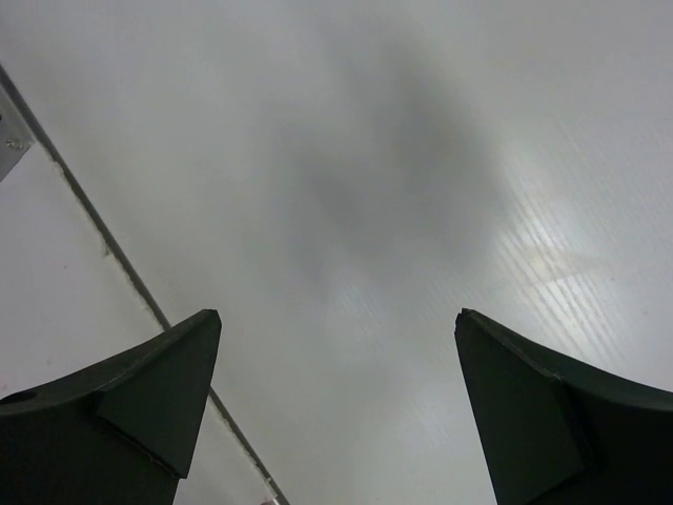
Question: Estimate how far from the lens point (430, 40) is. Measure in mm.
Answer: 281

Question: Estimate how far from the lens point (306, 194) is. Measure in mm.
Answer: 326

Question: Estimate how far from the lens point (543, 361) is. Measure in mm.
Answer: 94

